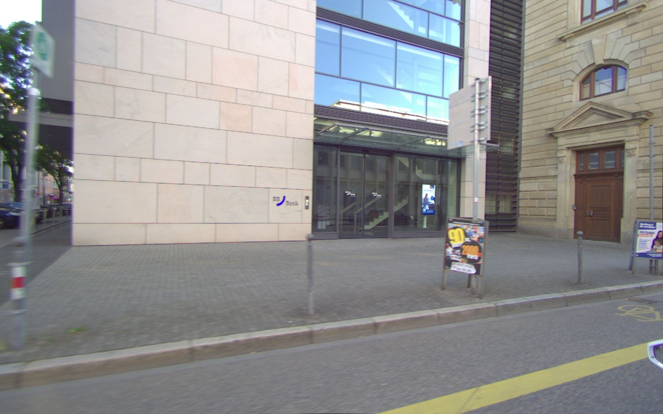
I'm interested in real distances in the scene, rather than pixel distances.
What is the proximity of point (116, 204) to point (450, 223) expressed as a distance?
28.6 ft

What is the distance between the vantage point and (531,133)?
17034mm

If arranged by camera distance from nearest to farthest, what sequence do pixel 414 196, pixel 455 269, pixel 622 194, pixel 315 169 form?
pixel 455 269
pixel 622 194
pixel 315 169
pixel 414 196

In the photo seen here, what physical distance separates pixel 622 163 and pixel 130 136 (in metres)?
17.8

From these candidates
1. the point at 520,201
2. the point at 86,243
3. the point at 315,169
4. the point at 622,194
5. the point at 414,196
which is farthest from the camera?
the point at 414,196

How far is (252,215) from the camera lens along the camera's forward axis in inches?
432

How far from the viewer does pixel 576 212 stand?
619 inches

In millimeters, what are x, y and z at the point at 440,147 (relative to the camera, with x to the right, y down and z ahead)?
(4453, -2491, 14181)

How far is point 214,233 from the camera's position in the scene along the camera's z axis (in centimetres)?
1048

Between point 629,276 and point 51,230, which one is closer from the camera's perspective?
point 629,276

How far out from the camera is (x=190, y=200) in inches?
401

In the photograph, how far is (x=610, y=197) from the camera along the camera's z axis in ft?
47.6

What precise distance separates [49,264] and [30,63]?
376 centimetres

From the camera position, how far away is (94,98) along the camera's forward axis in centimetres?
906

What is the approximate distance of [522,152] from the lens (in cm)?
1739

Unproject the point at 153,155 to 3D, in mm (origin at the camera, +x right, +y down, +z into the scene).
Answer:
(-5172, -1481, 9712)

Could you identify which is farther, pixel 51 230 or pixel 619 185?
pixel 619 185

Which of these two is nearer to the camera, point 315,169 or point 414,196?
point 315,169

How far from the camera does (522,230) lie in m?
15.9

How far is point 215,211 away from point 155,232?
5.68 feet

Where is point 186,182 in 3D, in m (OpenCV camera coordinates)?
(-4.39, -0.77, 10.11)

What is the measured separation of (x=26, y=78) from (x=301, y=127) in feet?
28.3

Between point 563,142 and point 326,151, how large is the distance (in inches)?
859
